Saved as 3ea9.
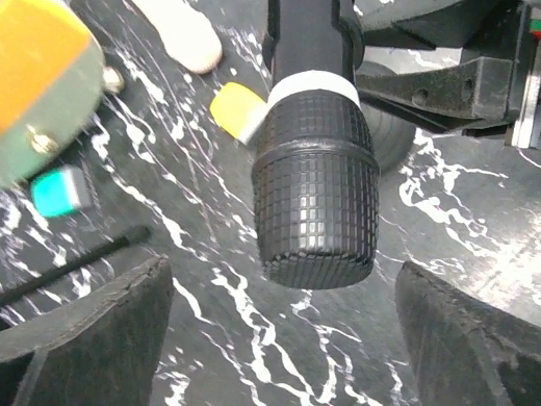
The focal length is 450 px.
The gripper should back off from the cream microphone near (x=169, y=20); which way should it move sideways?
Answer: right
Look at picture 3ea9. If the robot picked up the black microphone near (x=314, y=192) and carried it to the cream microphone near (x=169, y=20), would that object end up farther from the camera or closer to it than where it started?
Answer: farther
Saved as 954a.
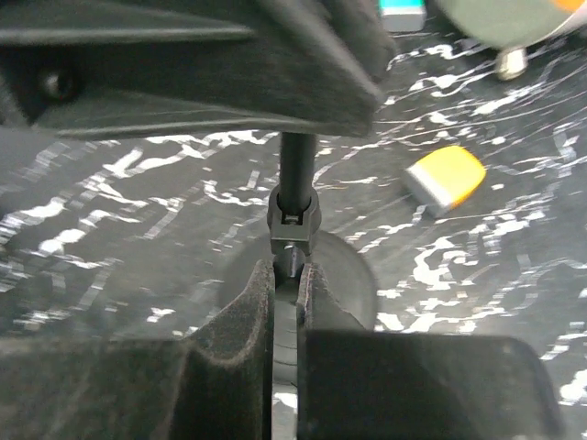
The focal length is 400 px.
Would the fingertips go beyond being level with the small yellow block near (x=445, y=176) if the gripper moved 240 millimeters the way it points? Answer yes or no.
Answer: yes
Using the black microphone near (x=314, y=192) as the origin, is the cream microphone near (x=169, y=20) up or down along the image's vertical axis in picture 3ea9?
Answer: up
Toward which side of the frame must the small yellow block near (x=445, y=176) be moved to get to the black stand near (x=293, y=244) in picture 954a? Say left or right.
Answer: left
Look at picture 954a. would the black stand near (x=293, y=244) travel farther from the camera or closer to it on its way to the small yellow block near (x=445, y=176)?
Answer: farther
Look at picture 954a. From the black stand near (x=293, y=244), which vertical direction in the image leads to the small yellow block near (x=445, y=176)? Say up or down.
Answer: up
